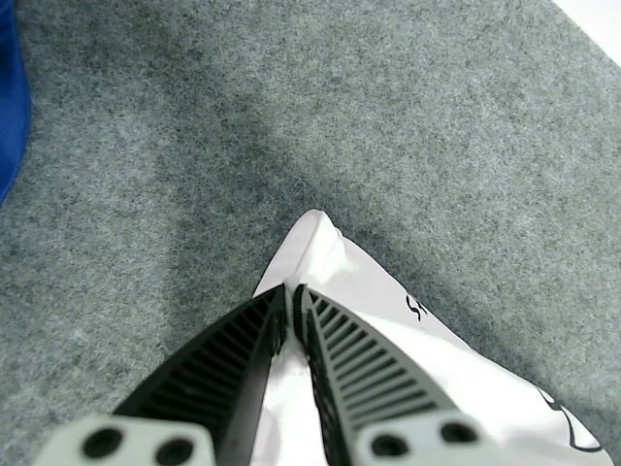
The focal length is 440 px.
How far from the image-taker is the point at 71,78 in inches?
7.83

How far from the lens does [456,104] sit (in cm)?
24.2

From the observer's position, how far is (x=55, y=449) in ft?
0.222

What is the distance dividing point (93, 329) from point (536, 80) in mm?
270

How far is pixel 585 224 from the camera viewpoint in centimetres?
26.3

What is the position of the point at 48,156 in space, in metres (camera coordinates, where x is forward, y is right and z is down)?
(0.197, -0.118, -0.035)

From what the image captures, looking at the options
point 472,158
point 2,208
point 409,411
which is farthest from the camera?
point 472,158

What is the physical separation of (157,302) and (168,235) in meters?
0.032

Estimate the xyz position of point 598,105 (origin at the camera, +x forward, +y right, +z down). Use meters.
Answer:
(0.263, 0.173, -0.077)

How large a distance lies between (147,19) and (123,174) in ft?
0.240

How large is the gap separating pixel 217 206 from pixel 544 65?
0.204 m

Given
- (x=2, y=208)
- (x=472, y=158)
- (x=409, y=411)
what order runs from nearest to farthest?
(x=409, y=411)
(x=2, y=208)
(x=472, y=158)

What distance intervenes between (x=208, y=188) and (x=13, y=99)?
0.087 m

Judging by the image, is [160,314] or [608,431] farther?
[608,431]

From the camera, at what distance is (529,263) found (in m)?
0.255

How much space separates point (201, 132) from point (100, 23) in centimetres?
6.5

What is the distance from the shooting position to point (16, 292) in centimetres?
19.5

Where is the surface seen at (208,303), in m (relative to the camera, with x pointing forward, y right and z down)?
(0.214, -0.050, 0.034)

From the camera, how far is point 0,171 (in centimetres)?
18.6

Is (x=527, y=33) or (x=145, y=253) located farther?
(x=527, y=33)

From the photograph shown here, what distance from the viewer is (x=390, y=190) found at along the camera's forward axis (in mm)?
235

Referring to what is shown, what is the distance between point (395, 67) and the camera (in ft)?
0.768

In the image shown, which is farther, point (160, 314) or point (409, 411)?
point (160, 314)
